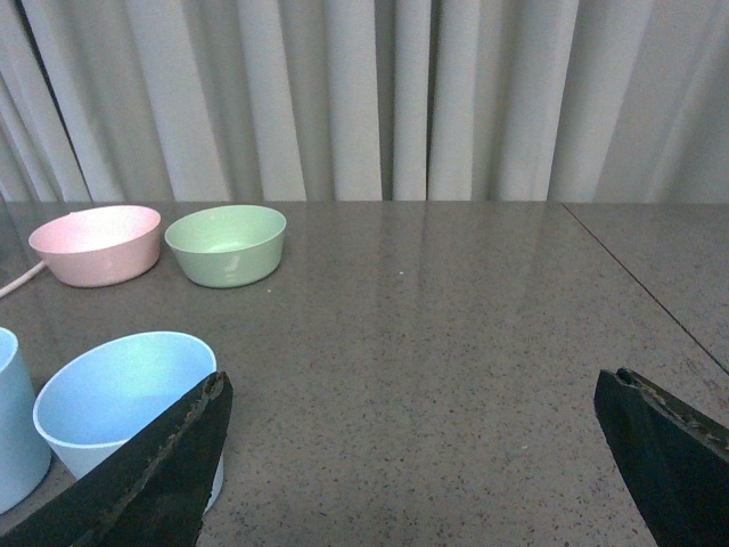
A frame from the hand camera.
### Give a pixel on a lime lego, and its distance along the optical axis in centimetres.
Not found.

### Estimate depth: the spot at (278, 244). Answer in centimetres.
43.9

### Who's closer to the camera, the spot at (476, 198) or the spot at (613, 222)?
spot at (613, 222)

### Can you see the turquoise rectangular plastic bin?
Nope.

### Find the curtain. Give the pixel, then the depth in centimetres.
(399, 92), 57.2 centimeters

